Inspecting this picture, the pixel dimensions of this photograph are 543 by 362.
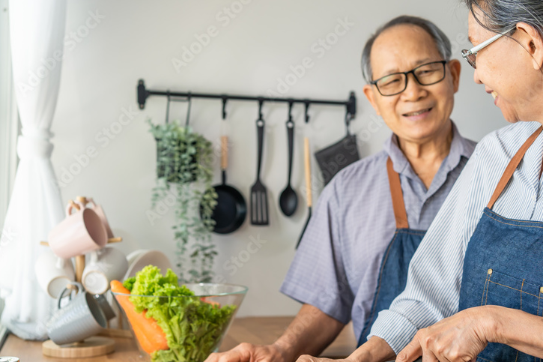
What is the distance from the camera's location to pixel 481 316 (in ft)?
2.49

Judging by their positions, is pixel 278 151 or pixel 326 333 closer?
pixel 326 333

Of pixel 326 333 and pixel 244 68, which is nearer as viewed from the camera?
pixel 326 333

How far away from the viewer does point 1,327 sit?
1.52 m

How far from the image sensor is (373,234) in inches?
52.6

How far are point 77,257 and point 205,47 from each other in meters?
0.97

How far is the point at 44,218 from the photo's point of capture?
1.47m

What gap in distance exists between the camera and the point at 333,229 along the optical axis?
139 centimetres

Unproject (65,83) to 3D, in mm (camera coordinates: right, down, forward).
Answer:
(-688, -325, 1898)

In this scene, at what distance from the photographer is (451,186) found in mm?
1319

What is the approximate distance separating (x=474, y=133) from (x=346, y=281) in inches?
49.7

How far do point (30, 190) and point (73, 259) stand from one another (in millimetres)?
211

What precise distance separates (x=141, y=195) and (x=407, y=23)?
3.48ft

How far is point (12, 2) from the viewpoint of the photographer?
146cm

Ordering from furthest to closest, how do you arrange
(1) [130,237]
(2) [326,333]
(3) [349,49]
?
(3) [349,49]
(1) [130,237]
(2) [326,333]

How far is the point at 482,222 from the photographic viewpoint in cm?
95

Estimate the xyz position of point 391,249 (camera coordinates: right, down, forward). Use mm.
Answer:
(264, 150, 1270)

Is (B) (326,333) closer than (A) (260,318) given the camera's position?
Yes

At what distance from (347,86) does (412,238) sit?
1063 mm

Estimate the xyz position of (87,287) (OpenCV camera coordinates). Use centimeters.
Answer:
(-44, 25, 136)

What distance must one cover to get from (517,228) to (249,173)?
1301 mm

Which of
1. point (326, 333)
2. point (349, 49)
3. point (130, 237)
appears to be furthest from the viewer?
point (349, 49)

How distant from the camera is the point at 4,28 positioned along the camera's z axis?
5.48 ft
